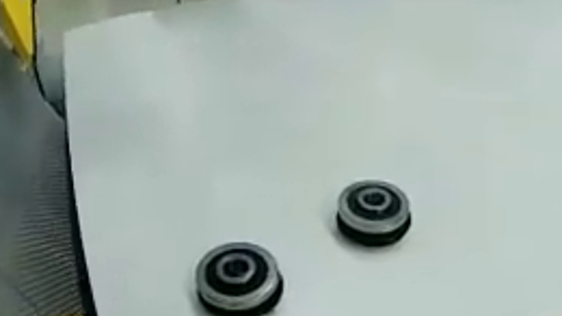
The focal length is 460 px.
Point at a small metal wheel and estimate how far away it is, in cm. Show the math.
Pixel: (238, 273)
Endpoints: (197, 281), (282, 281)
Size in the image = 282 − 197 = 85 px
Actual size ≈ 4.2 cm
Distance = focal length × actual size ÷ size in the image = 460 × 4.2 ÷ 85 = 22.7 cm
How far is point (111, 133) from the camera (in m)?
0.360
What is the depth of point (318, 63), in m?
0.470
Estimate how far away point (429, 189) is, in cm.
29.7
